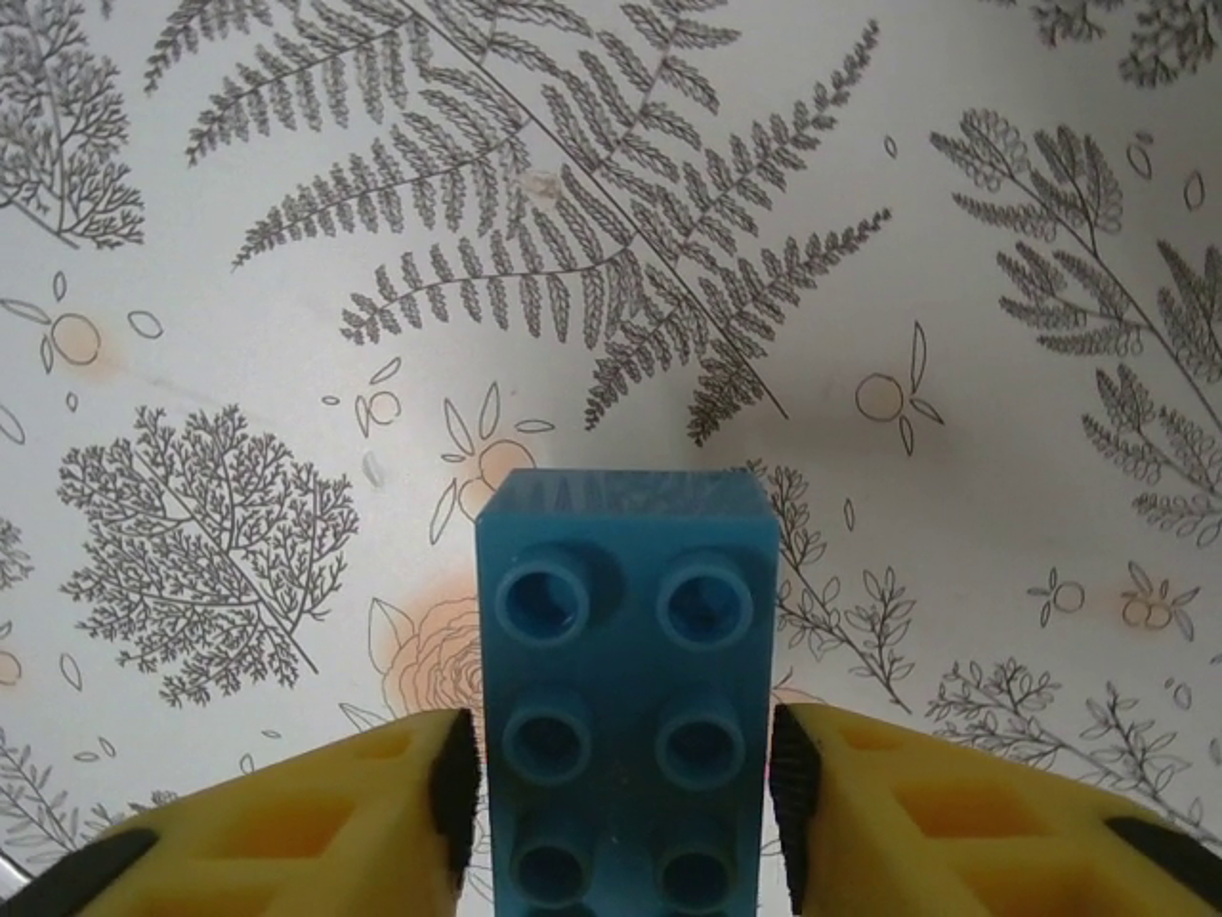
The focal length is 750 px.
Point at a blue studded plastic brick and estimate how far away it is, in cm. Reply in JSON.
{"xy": [625, 581], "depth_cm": 8.4}
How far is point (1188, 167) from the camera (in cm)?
11.8
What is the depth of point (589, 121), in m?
0.121
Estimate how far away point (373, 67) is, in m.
0.121
